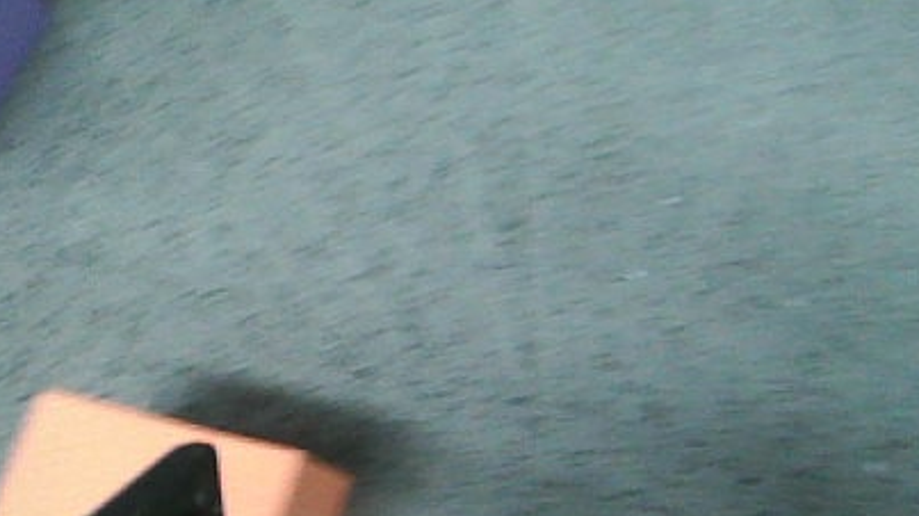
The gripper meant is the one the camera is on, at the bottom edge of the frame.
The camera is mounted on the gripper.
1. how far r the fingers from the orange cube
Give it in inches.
Something like 6.8 inches.
